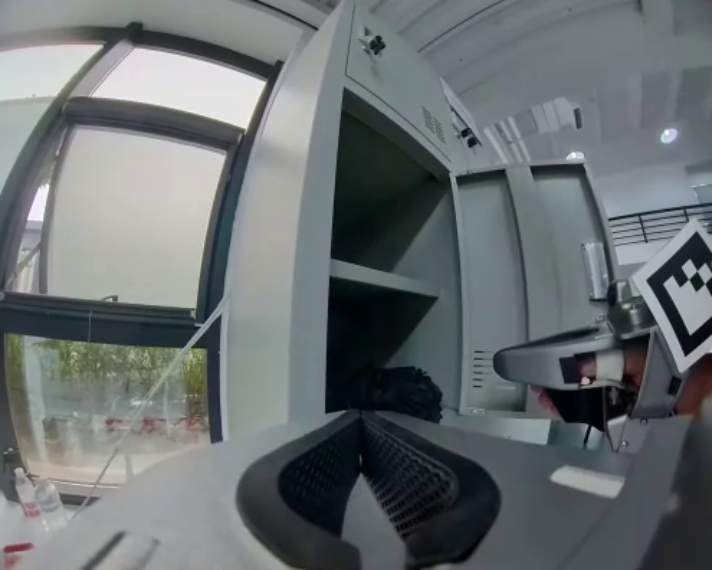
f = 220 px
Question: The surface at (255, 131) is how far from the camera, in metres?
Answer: roughly 0.852m

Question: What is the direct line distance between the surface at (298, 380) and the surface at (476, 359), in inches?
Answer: roughly 11.3in

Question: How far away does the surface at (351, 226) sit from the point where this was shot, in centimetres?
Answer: roughly 62.6cm

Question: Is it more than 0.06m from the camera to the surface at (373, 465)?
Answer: yep

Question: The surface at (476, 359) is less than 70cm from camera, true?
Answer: yep

